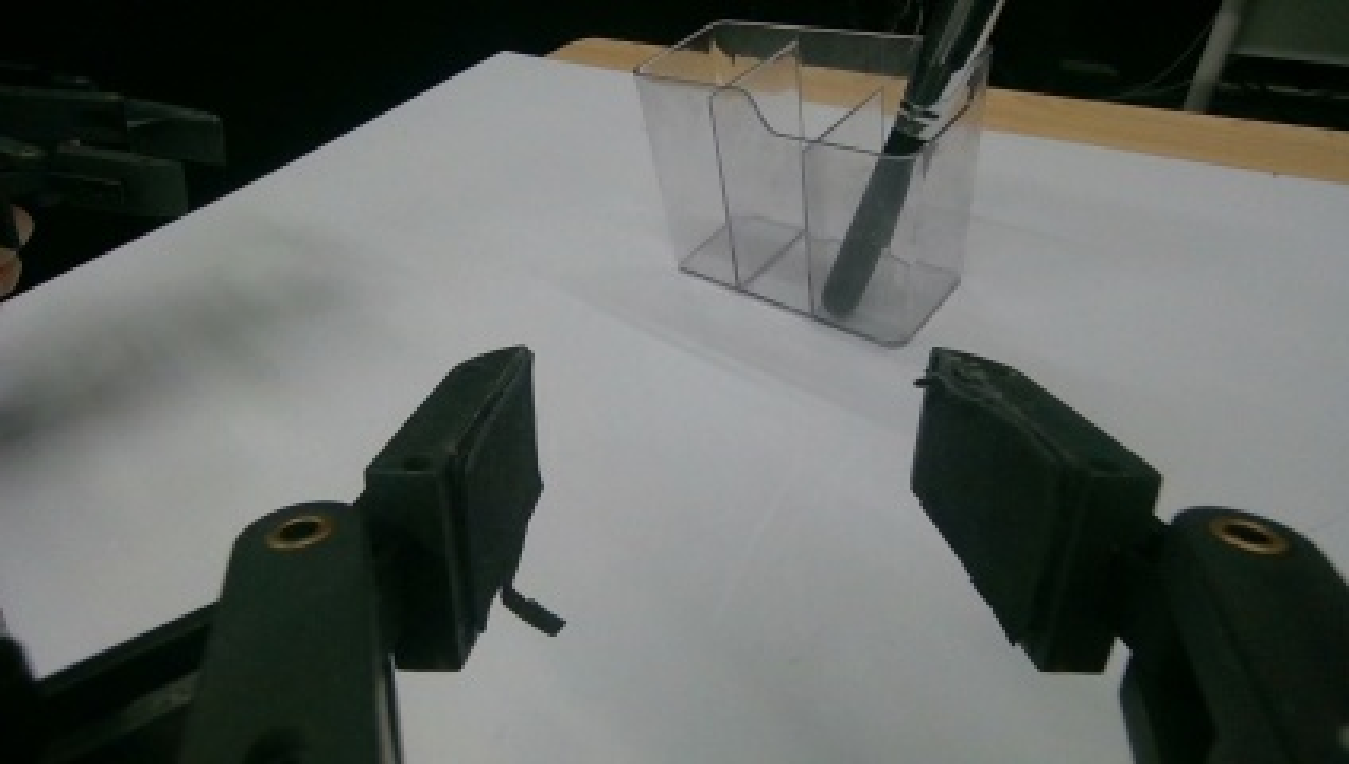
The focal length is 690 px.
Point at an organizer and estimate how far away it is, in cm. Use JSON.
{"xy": [761, 132], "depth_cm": 25.7}
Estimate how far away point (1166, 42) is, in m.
1.47
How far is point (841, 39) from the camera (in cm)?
27.9
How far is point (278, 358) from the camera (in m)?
0.36
